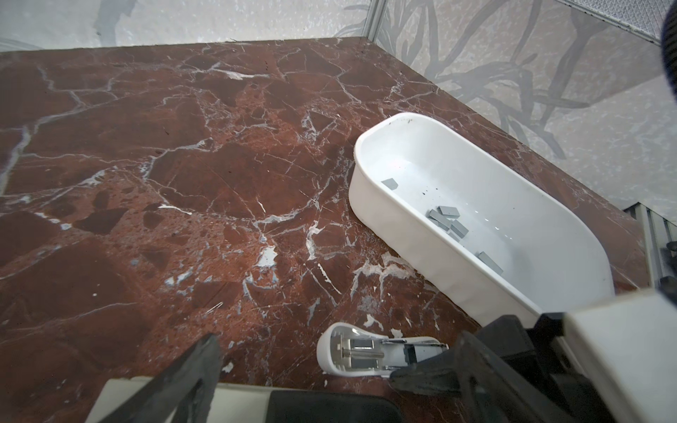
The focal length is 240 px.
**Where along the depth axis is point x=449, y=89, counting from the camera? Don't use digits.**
sixty-three centimetres

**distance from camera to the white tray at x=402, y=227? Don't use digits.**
twenty-one centimetres

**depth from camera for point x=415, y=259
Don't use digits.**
twenty-two centimetres

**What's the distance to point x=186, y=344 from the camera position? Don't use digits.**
sixteen centimetres

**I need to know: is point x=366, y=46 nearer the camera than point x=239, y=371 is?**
no

